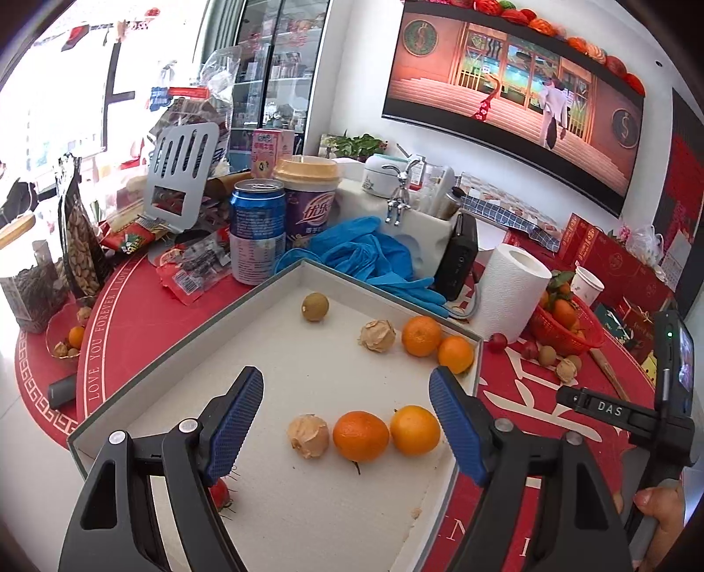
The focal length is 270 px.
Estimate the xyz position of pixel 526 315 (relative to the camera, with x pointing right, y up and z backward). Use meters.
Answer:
(0.209, -0.017, -0.262)

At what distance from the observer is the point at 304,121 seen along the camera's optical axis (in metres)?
1.63

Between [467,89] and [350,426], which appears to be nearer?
[350,426]

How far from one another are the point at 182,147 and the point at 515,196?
193.3 cm

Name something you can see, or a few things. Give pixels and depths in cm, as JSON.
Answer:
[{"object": "small greenish-brown fruit", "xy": [315, 306], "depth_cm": 25.6}, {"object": "cherry tomato", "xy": [220, 493], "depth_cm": 11.2}, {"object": "blue can", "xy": [257, 228], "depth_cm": 24.9}, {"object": "white tray", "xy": [188, 342], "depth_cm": 17.8}, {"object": "papery husked fruit", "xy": [309, 435], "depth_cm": 14.5}]

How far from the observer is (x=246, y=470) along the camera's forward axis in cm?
13.8

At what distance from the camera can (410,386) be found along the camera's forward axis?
8.58 inches

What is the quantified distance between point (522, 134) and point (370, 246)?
1.74 m

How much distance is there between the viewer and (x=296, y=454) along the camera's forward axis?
0.16 metres

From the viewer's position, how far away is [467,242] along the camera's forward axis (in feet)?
0.96

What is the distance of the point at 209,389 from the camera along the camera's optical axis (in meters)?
0.18

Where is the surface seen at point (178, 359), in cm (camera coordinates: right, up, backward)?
(-12.6, -4.5, -17.3)

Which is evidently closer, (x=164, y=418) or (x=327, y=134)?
(x=164, y=418)

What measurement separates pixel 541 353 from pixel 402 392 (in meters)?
0.19

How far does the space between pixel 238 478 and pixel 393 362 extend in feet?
0.53

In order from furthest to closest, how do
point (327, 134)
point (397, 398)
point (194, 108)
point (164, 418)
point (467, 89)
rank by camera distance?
1. point (327, 134)
2. point (467, 89)
3. point (194, 108)
4. point (397, 398)
5. point (164, 418)

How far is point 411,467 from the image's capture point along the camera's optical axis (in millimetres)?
158

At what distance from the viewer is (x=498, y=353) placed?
271 mm
